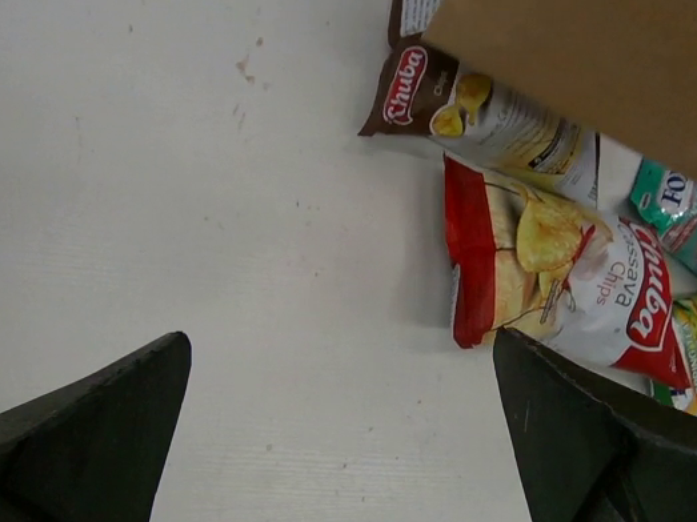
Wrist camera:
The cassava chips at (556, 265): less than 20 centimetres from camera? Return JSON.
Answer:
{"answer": false}
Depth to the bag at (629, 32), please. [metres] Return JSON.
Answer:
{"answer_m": 0.324}
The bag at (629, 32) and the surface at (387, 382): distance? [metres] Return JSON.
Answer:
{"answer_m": 0.322}
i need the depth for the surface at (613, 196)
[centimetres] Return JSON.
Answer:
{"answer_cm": 56.7}
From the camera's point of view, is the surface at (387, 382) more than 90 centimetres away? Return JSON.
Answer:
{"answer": false}
